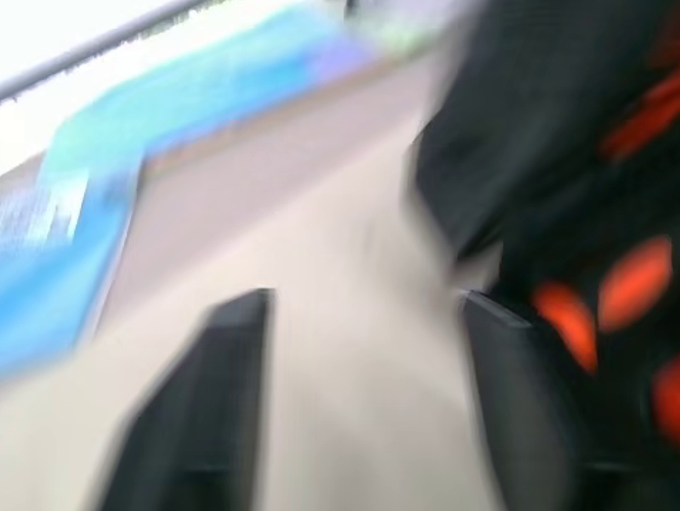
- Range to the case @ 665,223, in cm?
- 13.8 cm.
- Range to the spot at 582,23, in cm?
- 11.4 cm.
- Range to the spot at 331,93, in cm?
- 36.2 cm.
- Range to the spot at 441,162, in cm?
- 14.6 cm.
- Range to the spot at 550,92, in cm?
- 12.0 cm.
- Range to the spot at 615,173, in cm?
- 13.9 cm.
